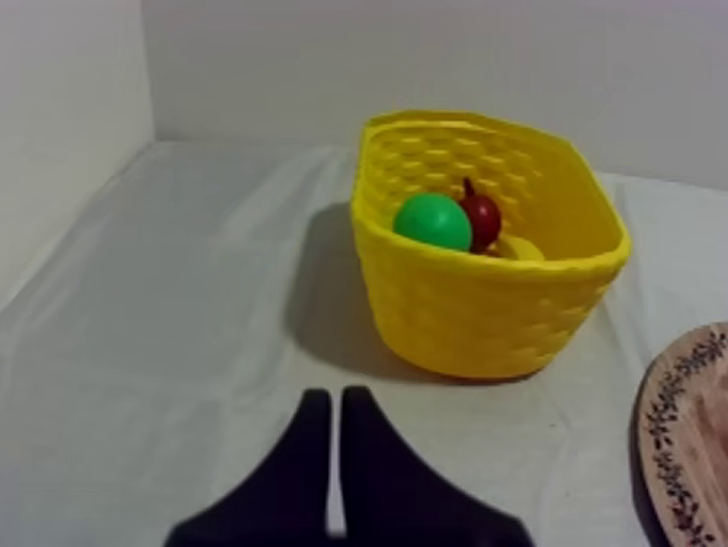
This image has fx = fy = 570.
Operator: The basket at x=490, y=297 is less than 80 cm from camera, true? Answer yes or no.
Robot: Yes.
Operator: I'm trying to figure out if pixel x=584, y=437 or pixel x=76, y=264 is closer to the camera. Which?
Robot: Pixel x=584, y=437.
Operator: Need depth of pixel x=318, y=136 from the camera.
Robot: 70.6 cm.
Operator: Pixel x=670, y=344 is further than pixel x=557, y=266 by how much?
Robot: 9.9 cm.
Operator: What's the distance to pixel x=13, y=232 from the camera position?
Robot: 45.4 cm.
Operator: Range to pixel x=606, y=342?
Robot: 40.9 cm.
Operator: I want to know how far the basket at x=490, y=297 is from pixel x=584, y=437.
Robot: 11.9 cm.
